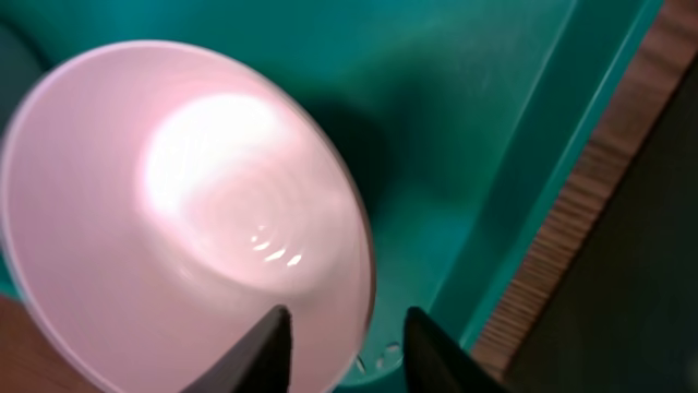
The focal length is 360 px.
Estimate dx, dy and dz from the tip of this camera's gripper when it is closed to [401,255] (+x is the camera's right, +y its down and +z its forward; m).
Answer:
(0.021, -0.012, 0.038)

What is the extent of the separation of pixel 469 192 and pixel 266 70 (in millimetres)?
83

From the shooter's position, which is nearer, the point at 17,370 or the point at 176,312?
the point at 176,312

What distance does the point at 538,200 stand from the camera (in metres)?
0.106

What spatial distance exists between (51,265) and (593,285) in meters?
0.183

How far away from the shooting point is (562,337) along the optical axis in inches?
4.88

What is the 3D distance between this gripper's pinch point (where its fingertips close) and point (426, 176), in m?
0.058

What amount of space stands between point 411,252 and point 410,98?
55 mm

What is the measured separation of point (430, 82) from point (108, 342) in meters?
0.143

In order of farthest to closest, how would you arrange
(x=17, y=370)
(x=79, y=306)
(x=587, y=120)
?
(x=17, y=370) > (x=79, y=306) > (x=587, y=120)

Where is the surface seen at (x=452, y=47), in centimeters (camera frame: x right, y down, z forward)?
(3.4, -4.7, 11.2)

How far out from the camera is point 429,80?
0.116 m

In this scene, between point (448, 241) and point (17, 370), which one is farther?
point (17, 370)

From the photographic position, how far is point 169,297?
0.136 meters

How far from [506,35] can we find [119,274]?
0.156 metres

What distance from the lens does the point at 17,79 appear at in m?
0.142

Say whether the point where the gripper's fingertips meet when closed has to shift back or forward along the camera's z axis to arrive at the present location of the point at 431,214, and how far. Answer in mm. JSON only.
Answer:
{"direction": "forward", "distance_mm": 32}

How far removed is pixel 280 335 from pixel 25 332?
0.192 metres

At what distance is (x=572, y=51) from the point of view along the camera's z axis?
0.339 feet

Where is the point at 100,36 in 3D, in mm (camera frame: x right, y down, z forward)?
(-94, -61, 135)

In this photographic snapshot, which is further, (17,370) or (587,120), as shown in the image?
(17,370)

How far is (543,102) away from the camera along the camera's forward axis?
0.109m

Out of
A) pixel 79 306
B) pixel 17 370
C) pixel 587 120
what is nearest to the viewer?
pixel 587 120

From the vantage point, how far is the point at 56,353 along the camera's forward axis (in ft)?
0.612

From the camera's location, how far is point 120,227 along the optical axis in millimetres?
130

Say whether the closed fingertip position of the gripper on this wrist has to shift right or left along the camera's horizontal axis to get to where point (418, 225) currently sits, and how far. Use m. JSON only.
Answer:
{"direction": "right", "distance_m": 0.026}

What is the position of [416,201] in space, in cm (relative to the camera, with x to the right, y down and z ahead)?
(2.5, 0.2, 12.7)
